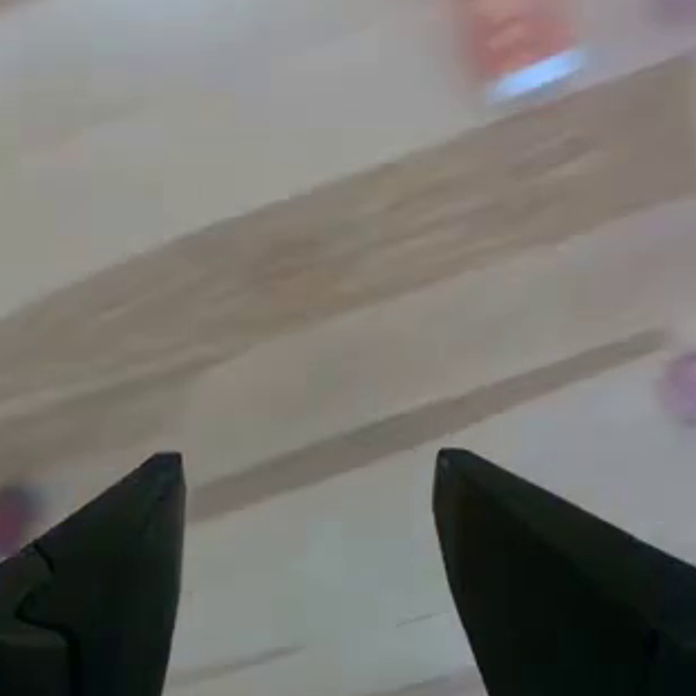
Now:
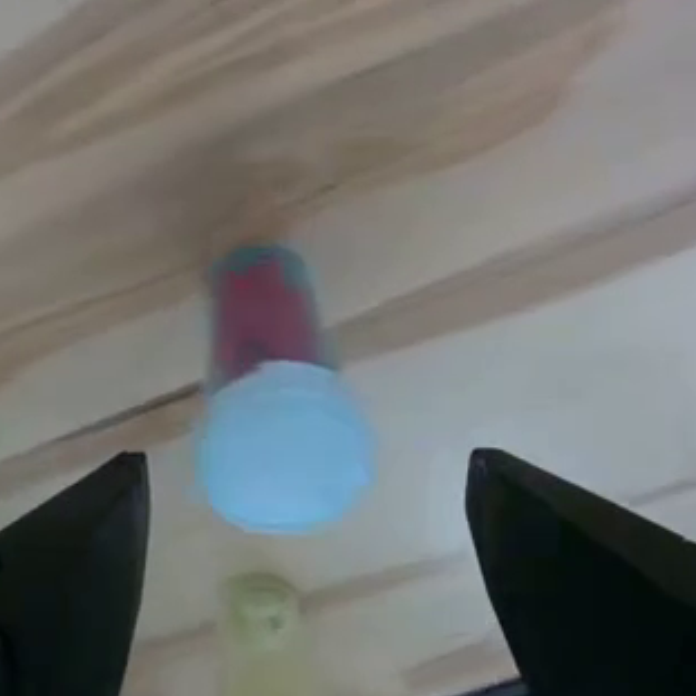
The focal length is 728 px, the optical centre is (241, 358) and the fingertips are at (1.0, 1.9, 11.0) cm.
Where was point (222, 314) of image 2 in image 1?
out of view
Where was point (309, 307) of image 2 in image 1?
[16, 524]
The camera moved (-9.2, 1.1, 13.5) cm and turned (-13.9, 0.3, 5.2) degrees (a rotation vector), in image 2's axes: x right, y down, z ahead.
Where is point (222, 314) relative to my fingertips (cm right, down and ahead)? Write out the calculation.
In image 1: out of view, so can't triangulate
Depth ≈ 13.3 cm
Right of the camera = (x - centre x) × depth / focal length = (222 - 241) × 13.3 / 728 = -0.3 cm
Down from the camera = (y - centre y) × depth / focal length = (314 - 358) × 13.3 / 728 = -0.8 cm
Offset = (right, down, depth) - fingertips = (-0.3, -0.8, 13.3) - (1.0, 1.9, 11.0) = (-1.3, -2.7, 2.3) cm
Is that point where the fingertips would close? no
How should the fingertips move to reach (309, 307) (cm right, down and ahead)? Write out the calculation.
In image 1: (16, 524)
Lens distortion: small
Without the rotation = (16, 524) rotated by (13.9, -0.3, -5.2) degrees = (26, 364)
Shift in x = 26 - 309 = -283 px
Pixels from centre = 26 - 241 = -215 px
Depth = (focal length × move right - pixels from centre × move ahead) / shift = (728 × (-9.2) - (-215) × 13.5) / (-283) = (-6697.6 - (-2902.5)) / (-283) = -3795.1 / (-283) = 13.4 cm
Right of the camera = (x - centre x) × depth / focal length = (309 - 241) × 13.4 / 728 = 1.3 cm
Down from the camera = (y - centre y) × depth / focal length = (307 - 358) × 13.4 / 728 = -0.9 cm
Offset = (right, down, depth) - fingertips = (1.3, -0.9, 13.4) - (1.0, 1.9, 11.0) = (0.3, -2.8, 2.4) cm
Is that point where the fingertips would close? no
